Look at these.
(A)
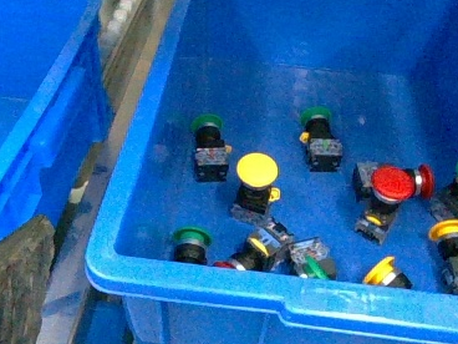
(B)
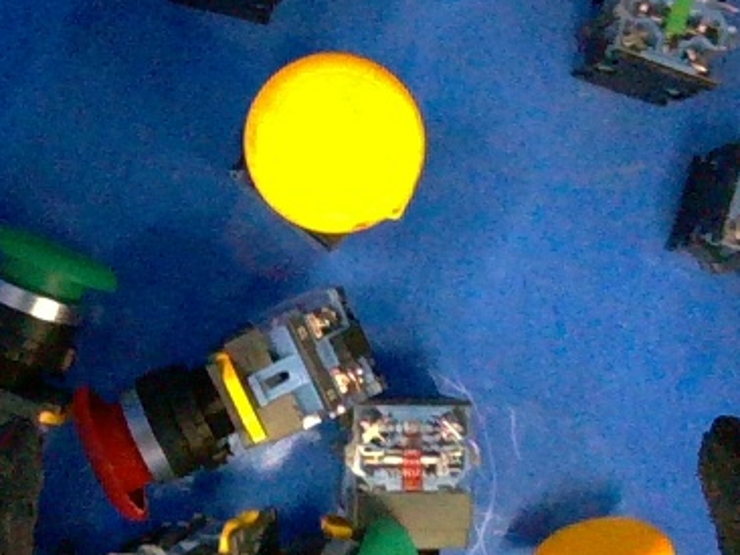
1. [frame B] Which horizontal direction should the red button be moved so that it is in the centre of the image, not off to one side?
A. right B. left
A.
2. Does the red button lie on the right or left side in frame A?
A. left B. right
B.
